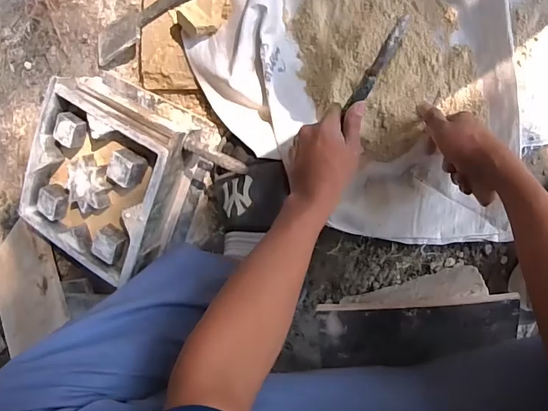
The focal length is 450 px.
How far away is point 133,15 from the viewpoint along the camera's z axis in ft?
2.109

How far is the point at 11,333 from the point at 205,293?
530 mm

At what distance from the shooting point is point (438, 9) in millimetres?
550

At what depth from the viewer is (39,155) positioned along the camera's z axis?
61.5 cm

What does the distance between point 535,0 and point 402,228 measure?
37.4 centimetres

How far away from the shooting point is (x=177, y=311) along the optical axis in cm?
48.1

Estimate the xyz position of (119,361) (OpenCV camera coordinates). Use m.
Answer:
(-0.164, 0.165, 0.434)

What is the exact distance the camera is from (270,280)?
0.450 metres

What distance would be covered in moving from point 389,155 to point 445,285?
0.193 metres

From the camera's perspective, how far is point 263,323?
17.09 inches

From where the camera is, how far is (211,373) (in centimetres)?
38.1

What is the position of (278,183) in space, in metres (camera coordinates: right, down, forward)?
(0.006, -0.031, 0.633)

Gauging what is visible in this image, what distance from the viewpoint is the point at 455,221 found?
0.577 metres

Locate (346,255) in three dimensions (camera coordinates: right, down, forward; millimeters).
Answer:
(103, 74, 648)

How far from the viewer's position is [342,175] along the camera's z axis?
517 mm
